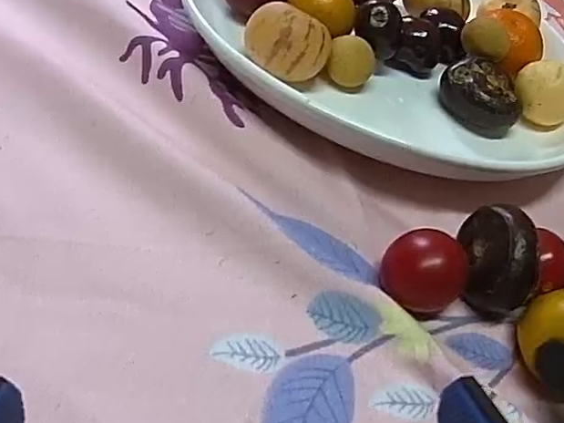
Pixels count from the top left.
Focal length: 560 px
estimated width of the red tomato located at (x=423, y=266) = 3.1 centimeters
